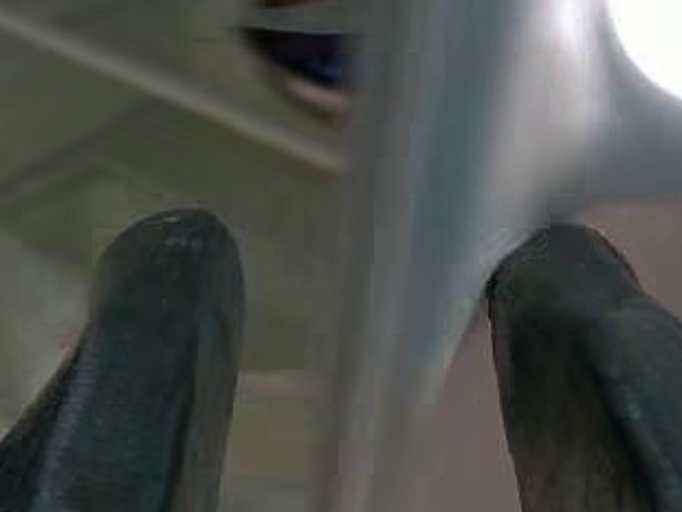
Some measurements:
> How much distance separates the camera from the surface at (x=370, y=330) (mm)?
around 109 millimetres
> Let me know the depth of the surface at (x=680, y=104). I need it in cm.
around 9.1 centimetres
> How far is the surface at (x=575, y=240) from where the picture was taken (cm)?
around 9.2 centimetres
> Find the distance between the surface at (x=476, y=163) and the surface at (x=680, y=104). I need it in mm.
around 22 millimetres
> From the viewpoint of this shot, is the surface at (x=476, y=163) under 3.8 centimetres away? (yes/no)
no
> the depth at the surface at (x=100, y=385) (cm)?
around 6.5 centimetres
